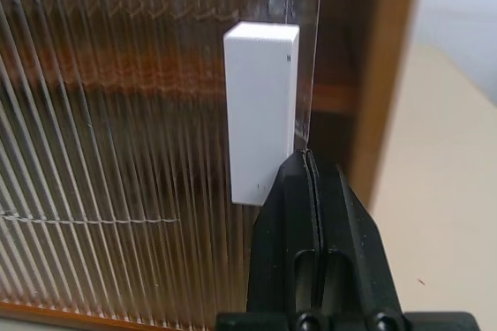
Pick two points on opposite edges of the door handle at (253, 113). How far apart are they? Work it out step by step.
Physical size ≈ 1.8 cm
Opposite edges: (227, 113), (295, 113)
Size in the image = 295 − 227 = 68 px
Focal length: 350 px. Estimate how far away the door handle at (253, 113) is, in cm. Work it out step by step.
Depth = focal length × physical size / size in the image = 350 × 1.8 / 68 = 9.3 cm
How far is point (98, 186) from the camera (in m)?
0.122
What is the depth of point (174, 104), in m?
0.105
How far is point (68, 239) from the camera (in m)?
0.138
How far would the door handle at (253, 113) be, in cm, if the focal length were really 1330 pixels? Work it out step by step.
Depth = focal length × physical size / size in the image = 1330 × 1.8 / 68 = 35.2 cm
